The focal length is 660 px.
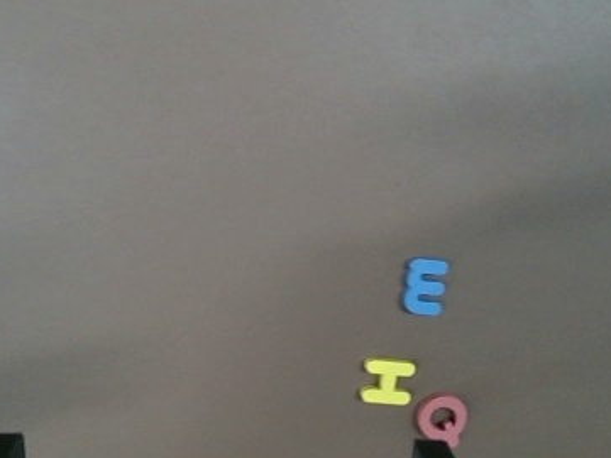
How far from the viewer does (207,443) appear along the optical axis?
438 millimetres

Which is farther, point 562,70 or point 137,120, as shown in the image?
point 562,70

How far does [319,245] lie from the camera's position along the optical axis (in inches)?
16.73

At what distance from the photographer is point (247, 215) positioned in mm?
415

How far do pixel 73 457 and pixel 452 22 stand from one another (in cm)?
37.3

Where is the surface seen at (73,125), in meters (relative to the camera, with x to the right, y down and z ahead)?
(-0.142, -0.063, 0.391)

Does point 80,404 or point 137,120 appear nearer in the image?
point 137,120

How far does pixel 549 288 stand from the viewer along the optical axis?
0.452 m

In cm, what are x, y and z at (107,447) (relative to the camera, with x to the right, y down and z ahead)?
(-13.2, 14.6, 42.9)

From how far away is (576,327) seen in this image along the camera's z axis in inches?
18.09

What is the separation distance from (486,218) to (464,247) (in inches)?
0.92

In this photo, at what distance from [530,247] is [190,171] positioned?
0.751 feet

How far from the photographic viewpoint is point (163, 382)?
42.7cm

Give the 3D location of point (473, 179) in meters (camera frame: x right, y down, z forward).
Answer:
(0.107, -0.032, 0.431)

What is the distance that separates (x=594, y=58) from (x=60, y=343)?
15.29 inches

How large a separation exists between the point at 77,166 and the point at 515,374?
0.322 meters

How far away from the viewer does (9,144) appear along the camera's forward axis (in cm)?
38.7

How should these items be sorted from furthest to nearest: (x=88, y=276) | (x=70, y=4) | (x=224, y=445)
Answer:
(x=224, y=445)
(x=88, y=276)
(x=70, y=4)

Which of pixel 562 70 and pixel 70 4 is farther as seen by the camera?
pixel 562 70

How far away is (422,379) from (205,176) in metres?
0.200

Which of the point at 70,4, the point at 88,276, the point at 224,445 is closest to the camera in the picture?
the point at 70,4

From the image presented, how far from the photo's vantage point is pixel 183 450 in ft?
1.433

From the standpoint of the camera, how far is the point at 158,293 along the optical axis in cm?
41.6
